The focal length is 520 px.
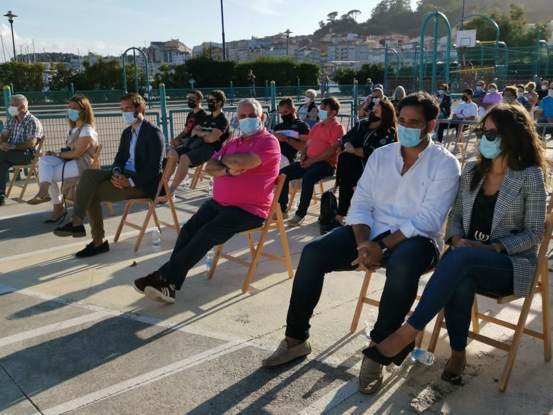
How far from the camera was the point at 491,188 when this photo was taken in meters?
3.19

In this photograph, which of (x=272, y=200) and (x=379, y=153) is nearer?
(x=379, y=153)

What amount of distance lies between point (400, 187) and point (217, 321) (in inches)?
64.0

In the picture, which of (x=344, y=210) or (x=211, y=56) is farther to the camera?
(x=211, y=56)

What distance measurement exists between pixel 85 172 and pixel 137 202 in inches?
24.1

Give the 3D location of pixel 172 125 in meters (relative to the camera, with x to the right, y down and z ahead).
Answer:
(-2.06, -1.62, 10.31)

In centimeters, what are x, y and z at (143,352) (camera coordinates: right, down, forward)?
(-86, 93, 335)

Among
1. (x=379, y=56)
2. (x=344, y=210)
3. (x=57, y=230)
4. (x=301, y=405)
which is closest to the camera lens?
(x=301, y=405)

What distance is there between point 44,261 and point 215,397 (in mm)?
3069

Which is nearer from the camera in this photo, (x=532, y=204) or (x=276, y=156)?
(x=532, y=204)

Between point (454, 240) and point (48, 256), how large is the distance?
158 inches

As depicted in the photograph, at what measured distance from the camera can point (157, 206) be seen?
730cm

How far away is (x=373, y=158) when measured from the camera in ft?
11.8

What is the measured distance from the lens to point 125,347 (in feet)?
11.2

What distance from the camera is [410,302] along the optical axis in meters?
2.95

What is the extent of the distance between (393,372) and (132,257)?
10.2ft

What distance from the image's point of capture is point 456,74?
1022 inches

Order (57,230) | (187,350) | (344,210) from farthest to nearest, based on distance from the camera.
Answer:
(344,210)
(57,230)
(187,350)

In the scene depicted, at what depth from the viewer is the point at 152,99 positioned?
22.9 m

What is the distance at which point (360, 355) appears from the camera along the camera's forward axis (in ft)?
10.8

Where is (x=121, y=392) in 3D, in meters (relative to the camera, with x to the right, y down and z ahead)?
(-0.87, 1.03, 2.91)

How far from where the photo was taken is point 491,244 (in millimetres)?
3059

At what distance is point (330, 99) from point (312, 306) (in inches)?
161
